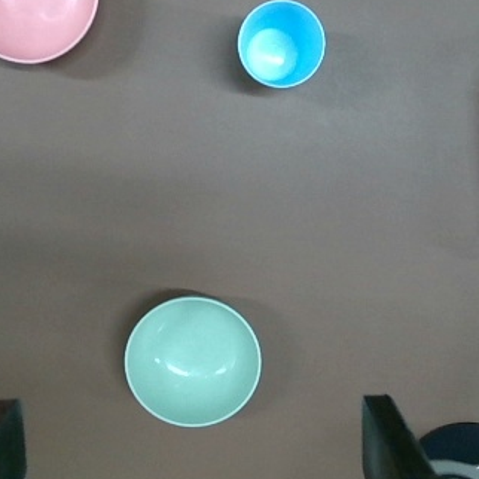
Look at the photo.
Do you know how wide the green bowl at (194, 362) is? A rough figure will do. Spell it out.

Six inches.

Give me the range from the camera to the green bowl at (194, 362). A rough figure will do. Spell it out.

Twenty-four inches.

